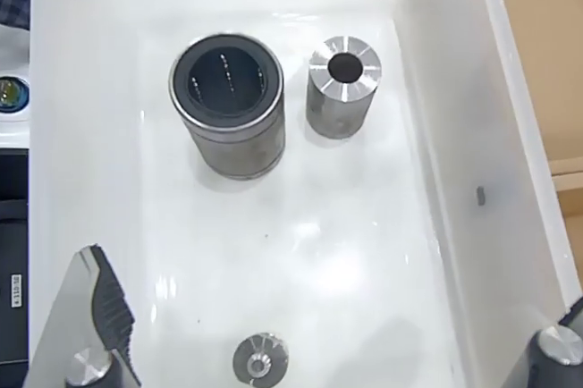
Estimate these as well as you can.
**The silver cylinder at column 344, row 70: how wide?
[A] 1.4 inches
[B] 2.7 inches**
A

**Report the longest visible dimension of the silver cylinder at column 344, row 70.
[A] 0.5 inches
[B] 2.2 inches
[C] 0.8 inches
[D] 1.3 inches**
B

**The silver cylinder at column 344, row 70 is how far from the camera?
[A] 5.2 inches
[B] 14.5 inches
[C] 8.7 inches**
C

